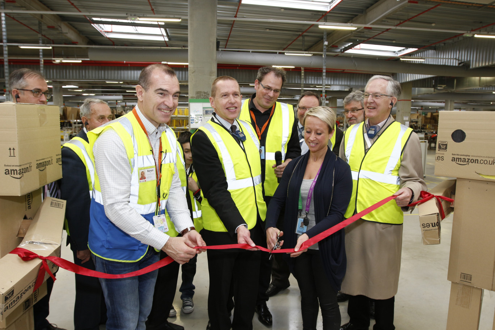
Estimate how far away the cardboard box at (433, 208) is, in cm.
165.3
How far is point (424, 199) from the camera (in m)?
1.79
